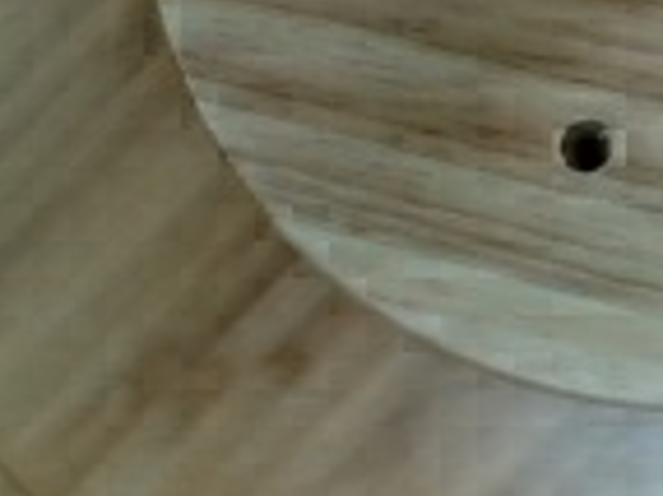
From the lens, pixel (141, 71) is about 25.2 cm away.
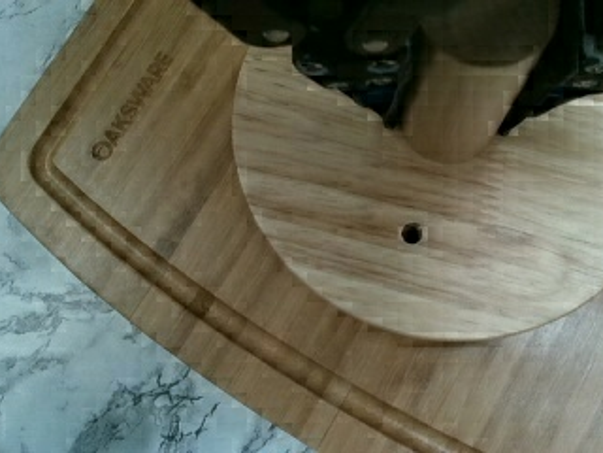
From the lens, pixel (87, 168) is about 22.9 cm away.
